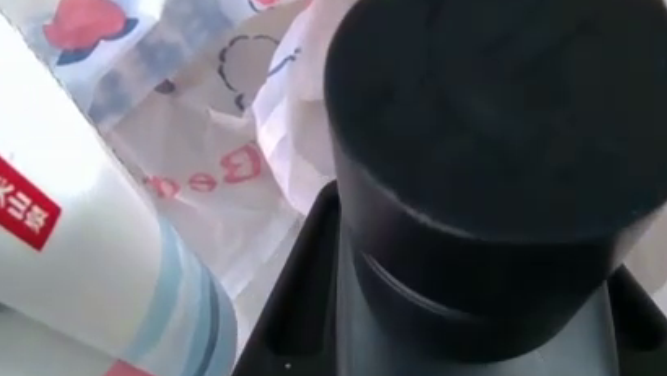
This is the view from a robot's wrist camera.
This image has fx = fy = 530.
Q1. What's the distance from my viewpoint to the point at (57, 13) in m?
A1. 0.199 metres

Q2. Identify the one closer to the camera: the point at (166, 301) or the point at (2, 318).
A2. the point at (2, 318)

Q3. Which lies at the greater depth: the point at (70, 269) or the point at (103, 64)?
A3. the point at (103, 64)

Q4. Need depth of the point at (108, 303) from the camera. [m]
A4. 0.084 metres

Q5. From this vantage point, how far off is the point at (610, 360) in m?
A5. 0.067 metres

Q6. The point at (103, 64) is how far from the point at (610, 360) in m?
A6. 0.189 metres

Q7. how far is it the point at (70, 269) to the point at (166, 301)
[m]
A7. 0.029 metres

